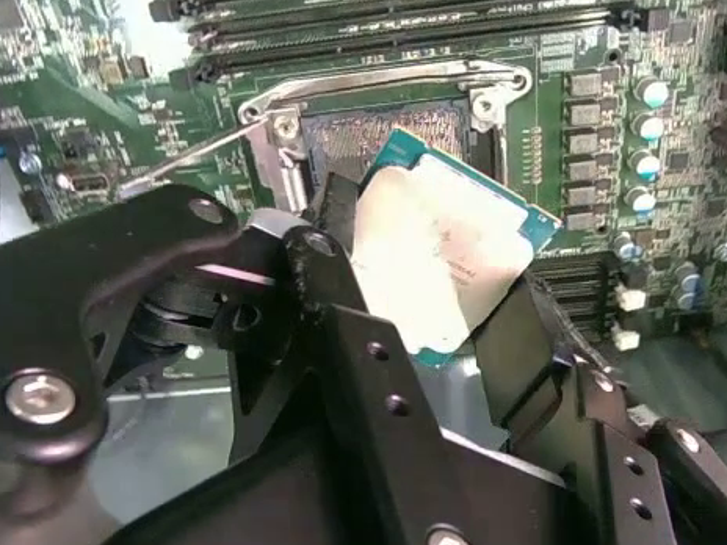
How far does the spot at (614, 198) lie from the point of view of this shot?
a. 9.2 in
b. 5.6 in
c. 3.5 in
a

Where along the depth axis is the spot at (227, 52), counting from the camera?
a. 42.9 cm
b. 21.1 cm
b

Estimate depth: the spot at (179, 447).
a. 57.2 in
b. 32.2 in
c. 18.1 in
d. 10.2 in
d

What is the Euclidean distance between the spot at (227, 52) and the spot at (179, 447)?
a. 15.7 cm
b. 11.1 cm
a

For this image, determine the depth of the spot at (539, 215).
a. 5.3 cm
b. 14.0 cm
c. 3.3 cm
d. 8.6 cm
b

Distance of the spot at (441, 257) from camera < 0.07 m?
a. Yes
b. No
b

